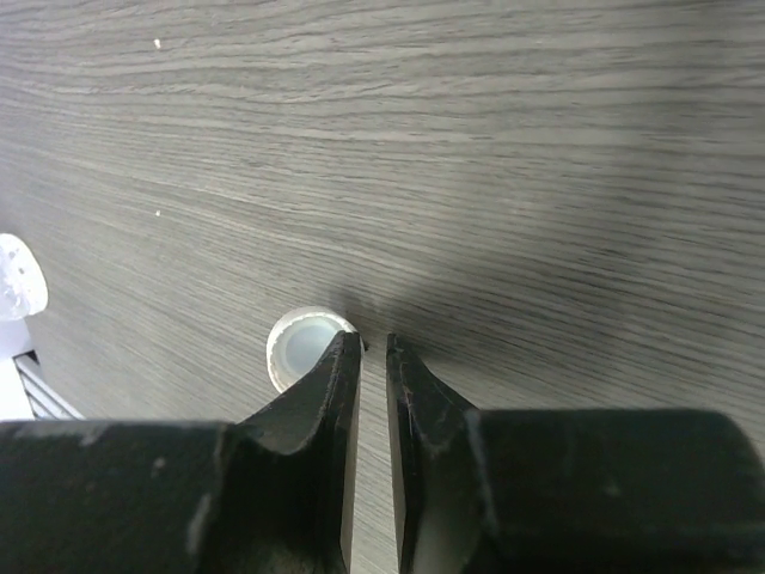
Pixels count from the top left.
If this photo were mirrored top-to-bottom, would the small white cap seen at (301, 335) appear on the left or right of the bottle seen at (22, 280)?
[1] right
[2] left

[1]

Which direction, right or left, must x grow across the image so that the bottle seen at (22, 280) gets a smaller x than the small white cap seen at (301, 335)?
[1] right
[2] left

[1]

